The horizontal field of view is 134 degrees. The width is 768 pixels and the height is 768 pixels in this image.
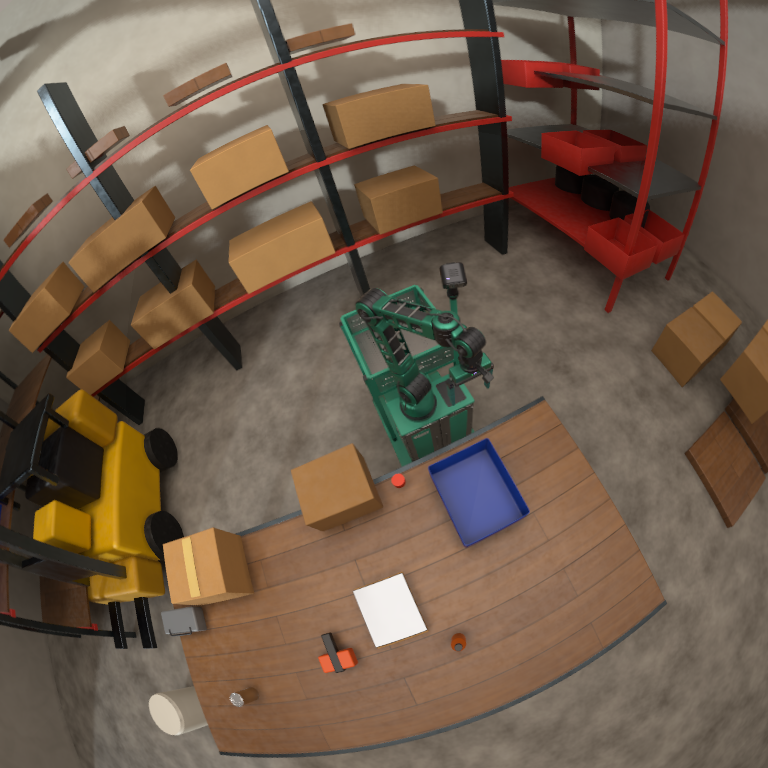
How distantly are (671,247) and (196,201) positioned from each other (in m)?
4.54

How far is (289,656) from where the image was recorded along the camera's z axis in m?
1.03

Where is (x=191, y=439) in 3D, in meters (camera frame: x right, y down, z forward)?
(-1.885, 0.543, 2.812)

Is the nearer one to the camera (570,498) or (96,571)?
(570,498)

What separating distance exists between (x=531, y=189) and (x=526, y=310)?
1.71 m

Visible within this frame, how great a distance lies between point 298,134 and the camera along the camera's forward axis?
7.858 feet

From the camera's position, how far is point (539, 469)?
1284 mm

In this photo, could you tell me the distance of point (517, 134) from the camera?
97.94 inches

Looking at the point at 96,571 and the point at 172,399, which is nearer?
the point at 96,571

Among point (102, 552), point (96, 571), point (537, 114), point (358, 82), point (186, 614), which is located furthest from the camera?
point (537, 114)

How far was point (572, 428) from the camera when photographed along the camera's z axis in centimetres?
211.3

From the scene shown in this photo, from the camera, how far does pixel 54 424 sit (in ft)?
5.64

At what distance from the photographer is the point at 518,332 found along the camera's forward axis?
2674 mm

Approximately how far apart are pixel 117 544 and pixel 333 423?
1.97 m

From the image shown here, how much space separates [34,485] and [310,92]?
4.06 metres

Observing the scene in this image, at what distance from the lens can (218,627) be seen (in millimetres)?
1137

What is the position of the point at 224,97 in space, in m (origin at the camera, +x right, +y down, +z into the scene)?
(-1.386, -2.490, 1.842)

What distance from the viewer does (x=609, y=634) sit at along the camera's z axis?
815mm

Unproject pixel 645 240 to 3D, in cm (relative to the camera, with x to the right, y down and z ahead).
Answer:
(229.6, -126.0, 204.9)

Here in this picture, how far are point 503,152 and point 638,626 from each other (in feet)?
11.17

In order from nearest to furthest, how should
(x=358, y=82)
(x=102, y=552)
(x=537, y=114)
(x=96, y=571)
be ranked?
(x=96, y=571) < (x=102, y=552) < (x=358, y=82) < (x=537, y=114)

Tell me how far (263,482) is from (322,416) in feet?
2.38
